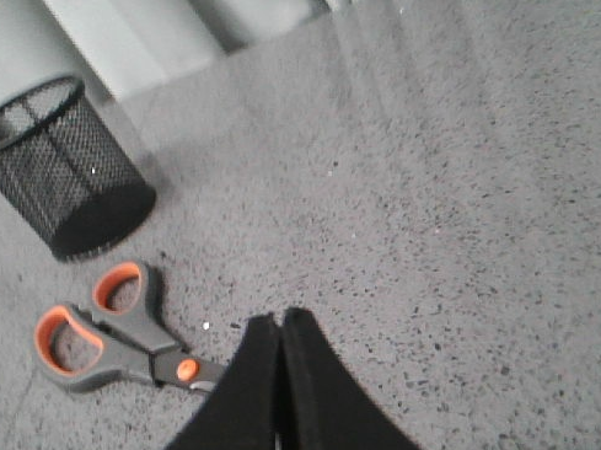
the surface at (468,180) depth from viewpoint: 30 centimeters
the surface at (305,428) vs the surface at (470,70) closest: the surface at (305,428)
sensor-to-surface at (358,160) distance: 36 centimeters
distance camera to the surface at (509,351): 23 centimeters
the surface at (518,21) depth from viewpoint: 40 centimeters
